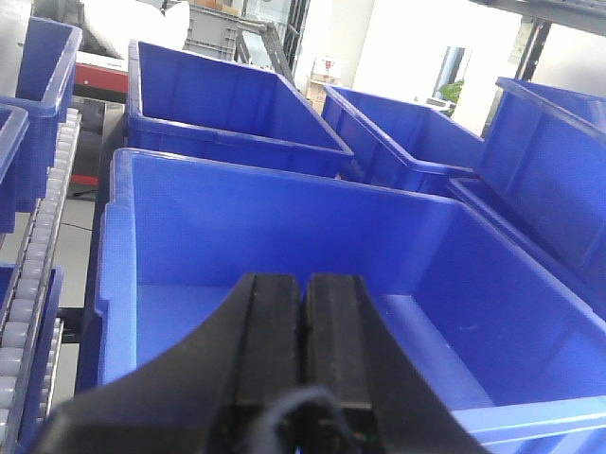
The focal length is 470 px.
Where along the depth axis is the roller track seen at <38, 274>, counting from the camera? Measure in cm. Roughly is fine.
The depth is 57 cm.
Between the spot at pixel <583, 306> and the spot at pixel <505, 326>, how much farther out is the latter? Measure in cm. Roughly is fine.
The spot at pixel <505, 326> sits 8 cm further back.
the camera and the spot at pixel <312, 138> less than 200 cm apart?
Yes
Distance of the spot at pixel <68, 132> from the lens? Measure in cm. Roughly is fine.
Around 91 cm.
